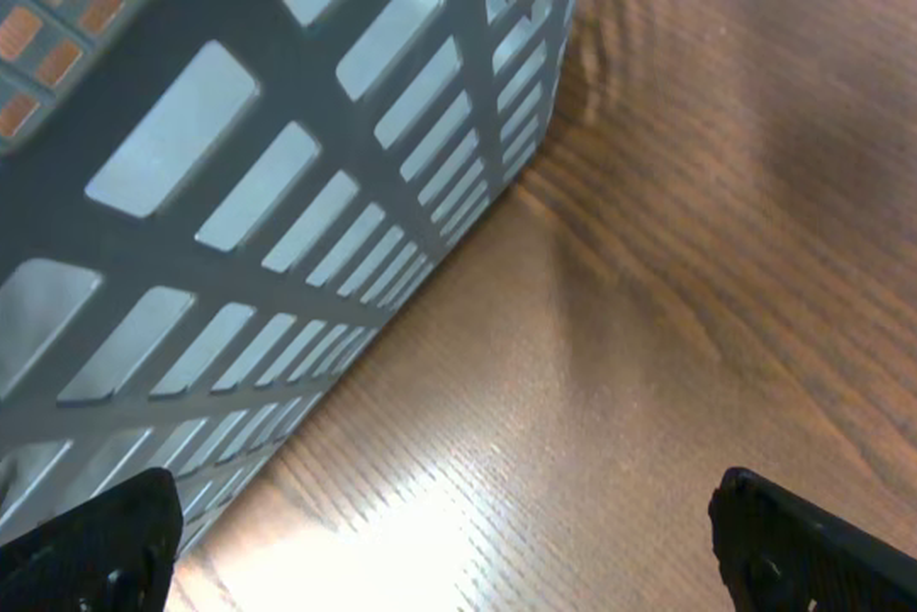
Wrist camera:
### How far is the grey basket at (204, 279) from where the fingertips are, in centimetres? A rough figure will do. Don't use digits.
seven centimetres

